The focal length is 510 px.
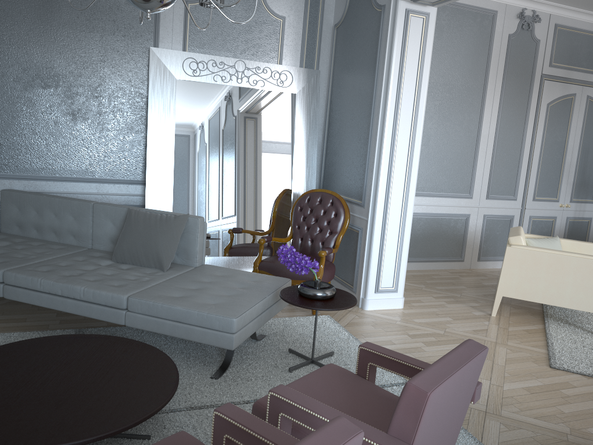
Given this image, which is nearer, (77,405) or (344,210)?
(77,405)

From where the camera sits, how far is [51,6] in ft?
11.9

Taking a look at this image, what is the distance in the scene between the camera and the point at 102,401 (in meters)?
1.82

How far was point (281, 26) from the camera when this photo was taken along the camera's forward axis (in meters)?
4.23

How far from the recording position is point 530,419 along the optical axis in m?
2.41

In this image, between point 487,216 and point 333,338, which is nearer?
point 333,338

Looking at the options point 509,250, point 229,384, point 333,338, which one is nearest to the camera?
point 229,384

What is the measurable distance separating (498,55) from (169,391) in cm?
460

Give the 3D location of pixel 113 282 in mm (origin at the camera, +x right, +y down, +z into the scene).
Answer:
(-977, 369, 2747)

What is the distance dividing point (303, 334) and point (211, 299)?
80 cm

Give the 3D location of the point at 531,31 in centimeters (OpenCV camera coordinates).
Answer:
(237, -183, 517)

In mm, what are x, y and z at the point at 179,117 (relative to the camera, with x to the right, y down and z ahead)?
(-906, -743, 3968)

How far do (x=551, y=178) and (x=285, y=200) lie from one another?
315cm

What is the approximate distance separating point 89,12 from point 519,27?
3981 mm

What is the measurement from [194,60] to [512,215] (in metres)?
3.65

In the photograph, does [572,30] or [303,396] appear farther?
[572,30]

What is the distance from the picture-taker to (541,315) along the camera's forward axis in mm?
4013

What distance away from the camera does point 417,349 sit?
313 centimetres

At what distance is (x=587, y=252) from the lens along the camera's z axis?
423 centimetres

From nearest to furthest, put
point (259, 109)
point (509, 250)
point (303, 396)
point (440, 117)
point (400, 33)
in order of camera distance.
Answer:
1. point (303, 396)
2. point (400, 33)
3. point (509, 250)
4. point (259, 109)
5. point (440, 117)

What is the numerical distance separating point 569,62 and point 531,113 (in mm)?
695

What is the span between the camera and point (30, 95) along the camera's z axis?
144 inches

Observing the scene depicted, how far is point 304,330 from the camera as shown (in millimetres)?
3246
